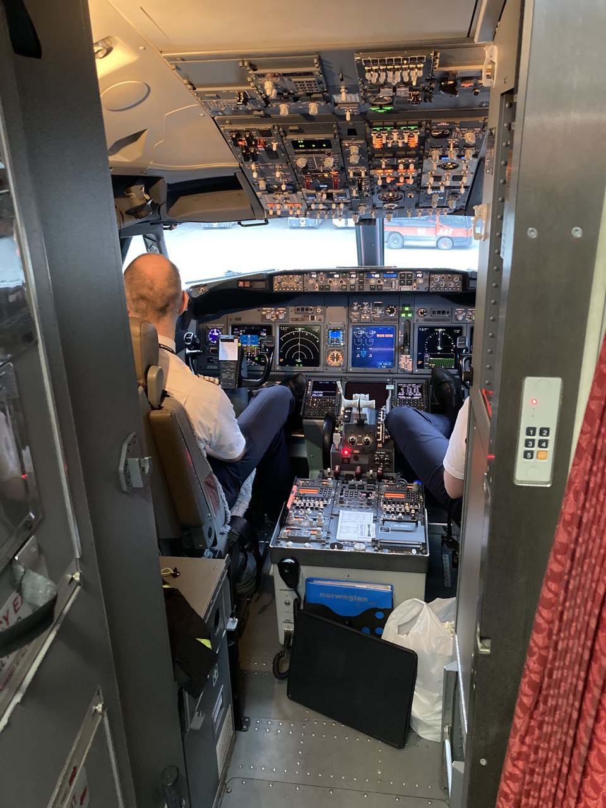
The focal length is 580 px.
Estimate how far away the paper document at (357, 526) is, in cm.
263.9
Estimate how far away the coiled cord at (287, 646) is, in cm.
260.0
